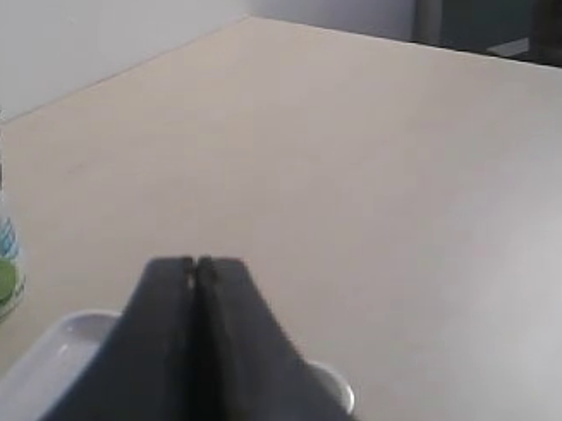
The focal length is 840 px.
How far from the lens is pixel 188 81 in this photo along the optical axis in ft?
3.10

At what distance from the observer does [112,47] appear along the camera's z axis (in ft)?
3.10

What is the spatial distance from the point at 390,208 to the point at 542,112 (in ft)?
0.84

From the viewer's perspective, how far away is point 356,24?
4.676 feet

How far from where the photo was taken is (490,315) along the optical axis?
1.879 feet

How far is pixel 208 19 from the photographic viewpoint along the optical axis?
108.1 centimetres

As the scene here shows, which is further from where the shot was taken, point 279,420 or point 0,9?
point 0,9

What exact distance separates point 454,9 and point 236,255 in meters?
1.19

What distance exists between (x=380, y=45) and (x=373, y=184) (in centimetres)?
37.8

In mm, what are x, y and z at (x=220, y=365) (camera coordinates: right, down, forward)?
(-6, 16, 91)

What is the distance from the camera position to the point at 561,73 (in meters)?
0.96

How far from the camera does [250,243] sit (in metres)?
0.64

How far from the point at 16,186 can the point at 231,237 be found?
8.21 inches

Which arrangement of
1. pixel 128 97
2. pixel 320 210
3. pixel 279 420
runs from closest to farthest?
pixel 279 420 < pixel 320 210 < pixel 128 97

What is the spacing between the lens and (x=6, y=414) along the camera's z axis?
484 millimetres

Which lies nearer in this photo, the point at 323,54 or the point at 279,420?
the point at 279,420

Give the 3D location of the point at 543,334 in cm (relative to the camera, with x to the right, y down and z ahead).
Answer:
(15.9, 7.3, 55.8)

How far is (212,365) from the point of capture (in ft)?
0.31

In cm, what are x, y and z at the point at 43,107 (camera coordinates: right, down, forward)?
(-25.3, -10.8, 88.1)

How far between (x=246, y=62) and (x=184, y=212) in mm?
365

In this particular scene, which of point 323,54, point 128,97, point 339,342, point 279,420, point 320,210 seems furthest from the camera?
point 323,54

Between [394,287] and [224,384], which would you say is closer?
[224,384]

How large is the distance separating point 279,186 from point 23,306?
0.24 m
